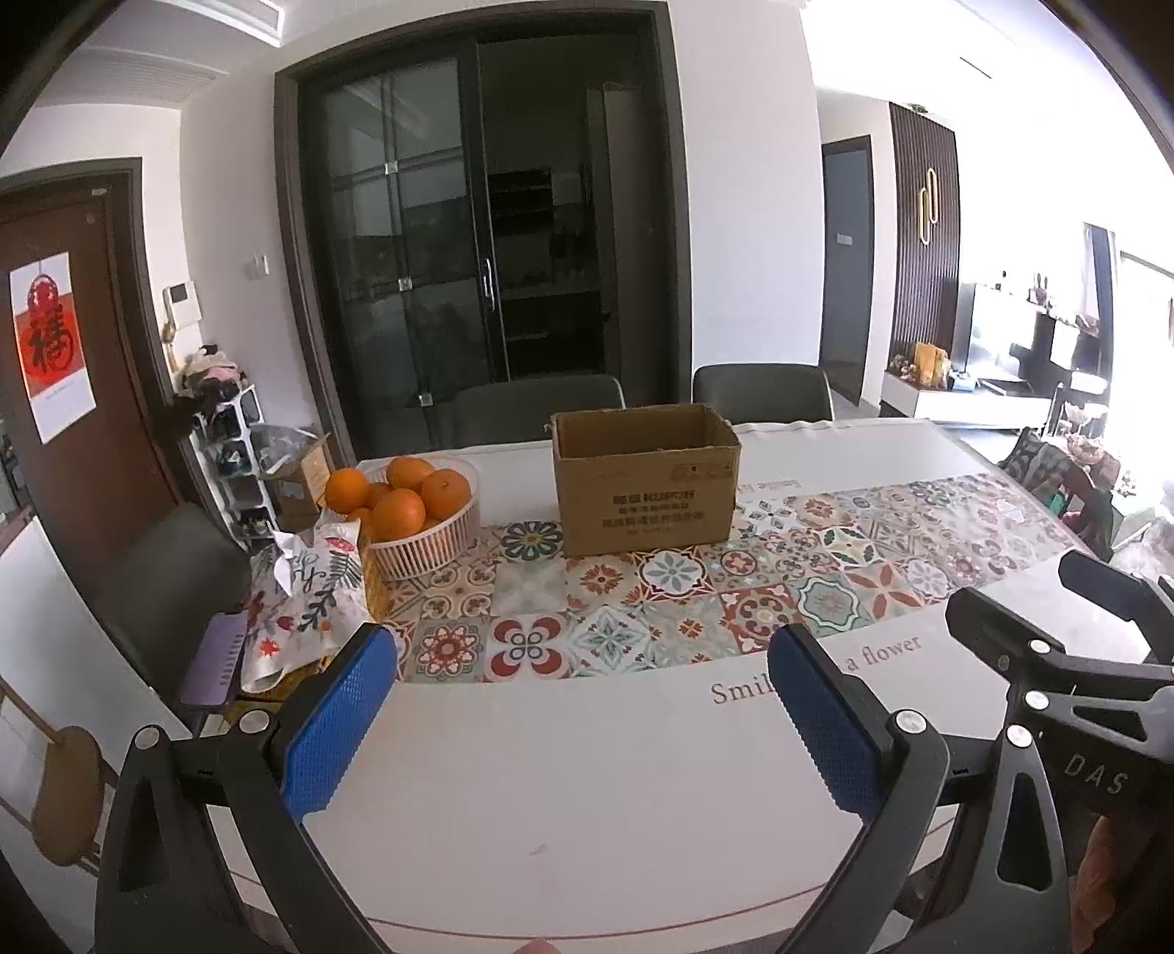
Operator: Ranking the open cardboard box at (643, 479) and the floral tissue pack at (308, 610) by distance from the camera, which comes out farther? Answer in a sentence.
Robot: In terms of distance to the camera, between the open cardboard box at (643, 479) and the floral tissue pack at (308, 610) the larger belongs to the open cardboard box.
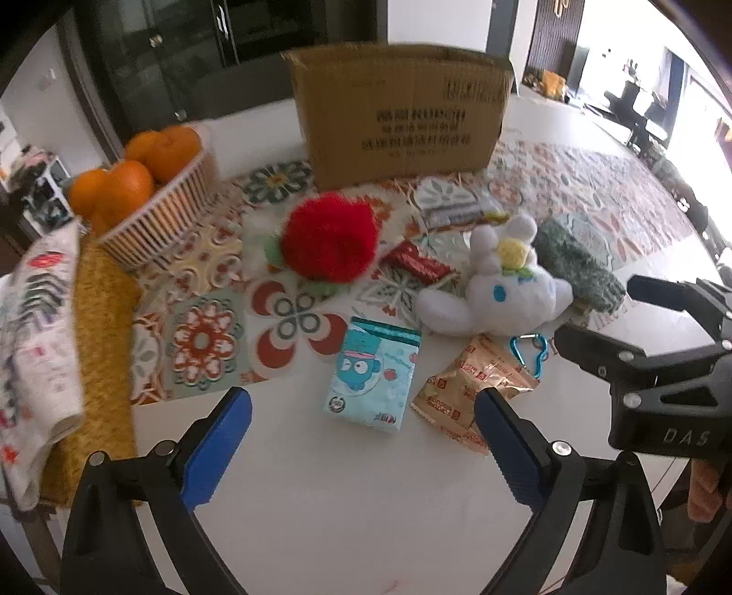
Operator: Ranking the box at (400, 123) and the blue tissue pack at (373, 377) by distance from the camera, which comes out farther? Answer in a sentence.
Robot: In terms of distance to the camera, between the box at (400, 123) and the blue tissue pack at (373, 377) the larger belongs to the box.
